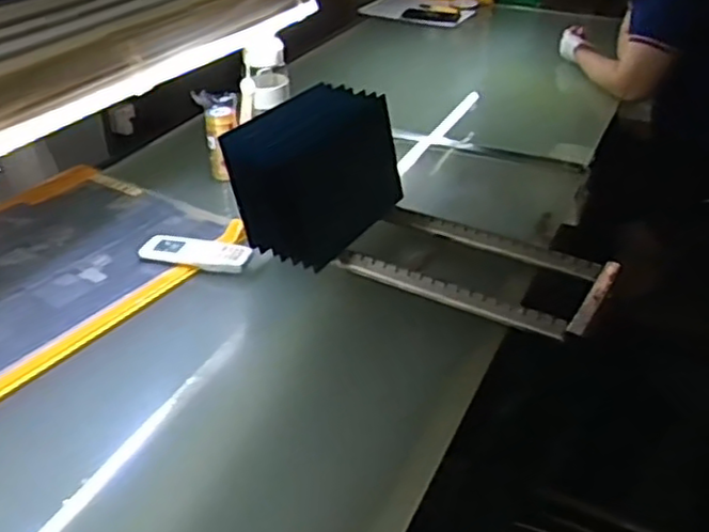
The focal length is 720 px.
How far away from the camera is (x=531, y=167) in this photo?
143.9cm

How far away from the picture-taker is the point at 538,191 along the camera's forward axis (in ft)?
4.732

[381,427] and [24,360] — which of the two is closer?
[24,360]

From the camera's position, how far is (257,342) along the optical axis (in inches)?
39.54

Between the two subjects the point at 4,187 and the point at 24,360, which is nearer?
the point at 24,360

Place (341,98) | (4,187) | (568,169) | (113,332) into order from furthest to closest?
(4,187), (568,169), (341,98), (113,332)

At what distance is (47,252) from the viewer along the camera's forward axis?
1.074m

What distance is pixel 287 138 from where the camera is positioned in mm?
1006

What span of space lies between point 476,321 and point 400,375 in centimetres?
12.9

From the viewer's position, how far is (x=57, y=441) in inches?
32.79

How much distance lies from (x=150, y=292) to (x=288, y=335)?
0.647ft

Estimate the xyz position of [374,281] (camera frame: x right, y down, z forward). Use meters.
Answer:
(0.028, 0.022, 1.011)

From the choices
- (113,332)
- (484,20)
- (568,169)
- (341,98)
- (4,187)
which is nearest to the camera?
(113,332)

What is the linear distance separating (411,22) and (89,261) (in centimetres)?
153.5

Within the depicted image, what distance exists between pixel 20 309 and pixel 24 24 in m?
0.363

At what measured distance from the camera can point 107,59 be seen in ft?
2.829

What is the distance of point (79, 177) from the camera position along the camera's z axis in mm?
1242

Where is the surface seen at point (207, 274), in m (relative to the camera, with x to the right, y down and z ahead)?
(-0.207, 0.011, 1.019)

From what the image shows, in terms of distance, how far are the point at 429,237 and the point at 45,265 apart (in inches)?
22.00

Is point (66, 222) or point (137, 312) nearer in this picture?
point (137, 312)

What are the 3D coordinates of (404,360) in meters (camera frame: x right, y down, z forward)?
(0.068, 0.130, 0.994)

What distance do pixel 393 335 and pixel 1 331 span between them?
0.506 metres

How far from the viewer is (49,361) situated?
2.818 ft
